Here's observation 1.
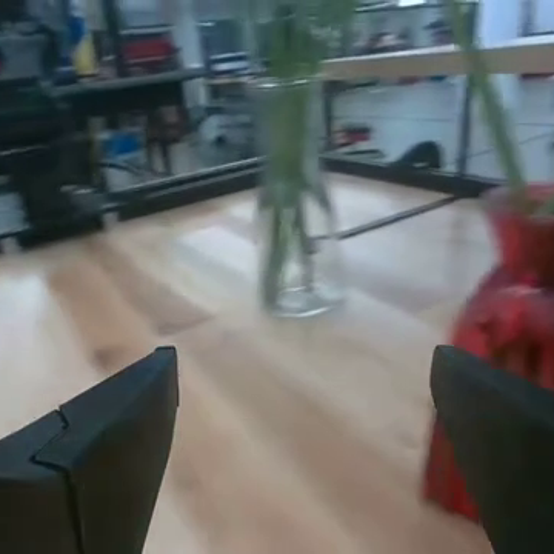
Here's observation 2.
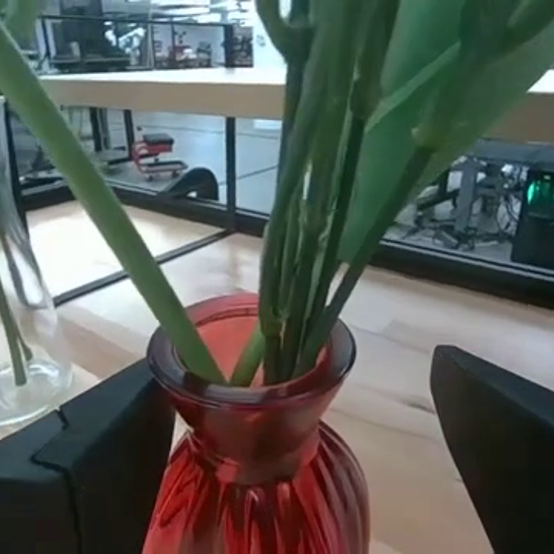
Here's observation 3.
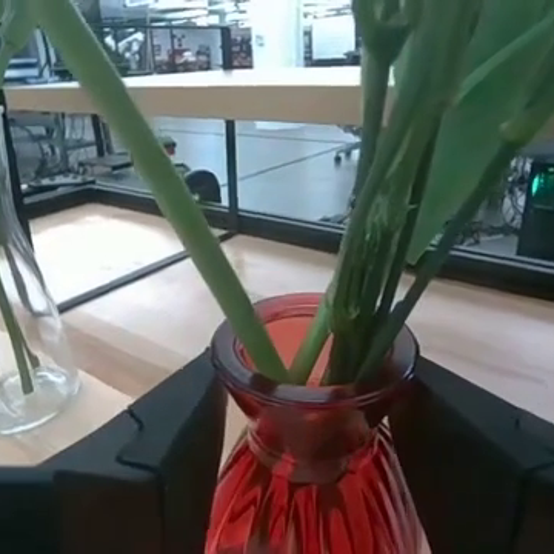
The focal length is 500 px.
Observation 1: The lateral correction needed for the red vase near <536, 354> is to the right.
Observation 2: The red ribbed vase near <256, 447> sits 2 cm from the gripper's fingertips.
